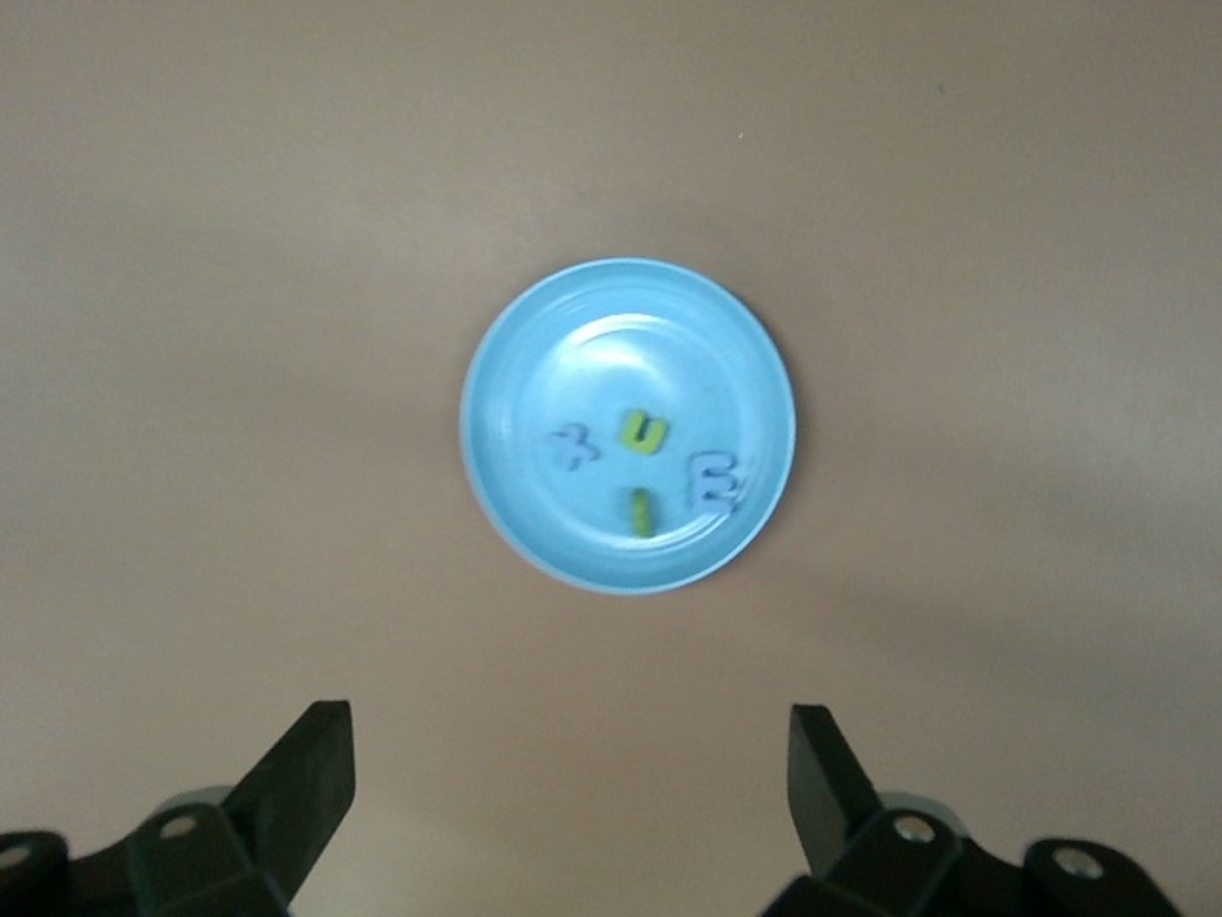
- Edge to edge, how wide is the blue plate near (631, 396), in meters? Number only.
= 0.200
